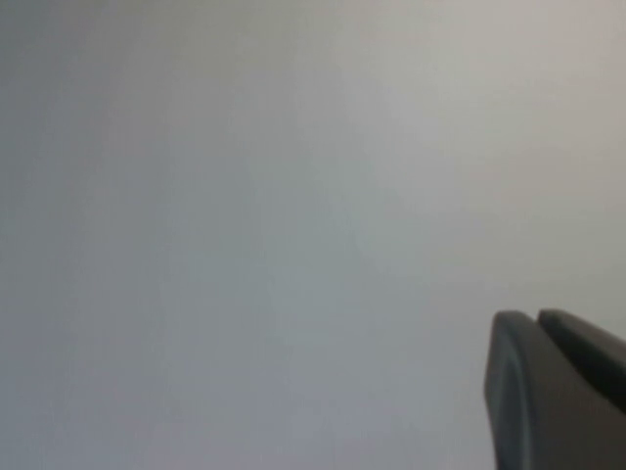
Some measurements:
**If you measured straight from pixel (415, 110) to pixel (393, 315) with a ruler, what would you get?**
Measured in 3D, the distance from pixel (415, 110) to pixel (393, 315) is 133 millimeters.

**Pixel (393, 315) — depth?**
Pixel (393, 315) appears at a camera distance of 360 millimeters.

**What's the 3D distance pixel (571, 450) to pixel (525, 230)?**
The 3D distance between pixel (571, 450) and pixel (525, 230) comes to 311 millimeters.

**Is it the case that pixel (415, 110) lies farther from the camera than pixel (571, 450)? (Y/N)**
Y

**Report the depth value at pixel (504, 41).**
Pixel (504, 41) is at a depth of 385 millimeters.

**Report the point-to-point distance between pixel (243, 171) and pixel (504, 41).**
A straight line from pixel (243, 171) to pixel (504, 41) would be 189 millimeters long.

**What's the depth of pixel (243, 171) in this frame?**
The distance between the lens and pixel (243, 171) is 384 millimeters.

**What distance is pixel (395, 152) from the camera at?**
The z-distance from the camera to pixel (395, 152) is 378 millimeters.

